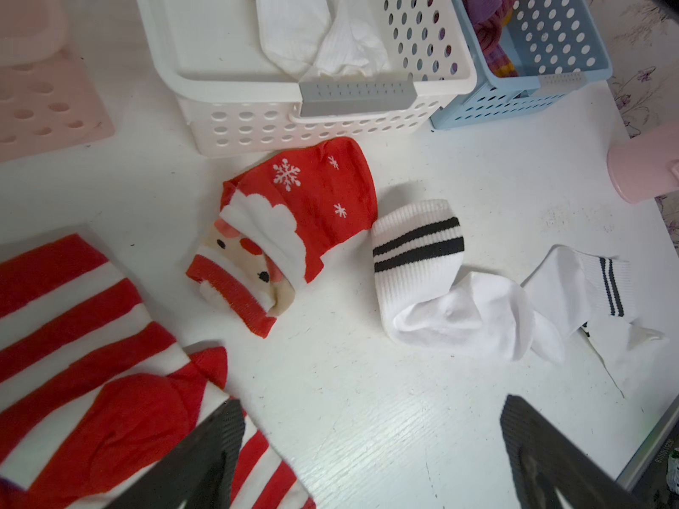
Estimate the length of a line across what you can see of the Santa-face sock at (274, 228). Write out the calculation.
True size ≈ 15.6 cm
Edge pixels: (207, 299), (356, 143)
Size in the image = √((356 - 207)² + (299 - 143)²) = 216 px
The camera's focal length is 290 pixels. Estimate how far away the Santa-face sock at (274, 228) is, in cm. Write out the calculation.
Depth = focal length · true size / size in the image = 290 · 15.6 / 216 = 20.9 cm
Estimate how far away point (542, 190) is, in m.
0.36
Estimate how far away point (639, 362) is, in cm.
36.6
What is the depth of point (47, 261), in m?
0.15
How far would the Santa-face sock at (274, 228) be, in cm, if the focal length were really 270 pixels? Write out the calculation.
Depth = focal length · true size / size in the image = 270 · 15.6 / 216 = 19.5 cm
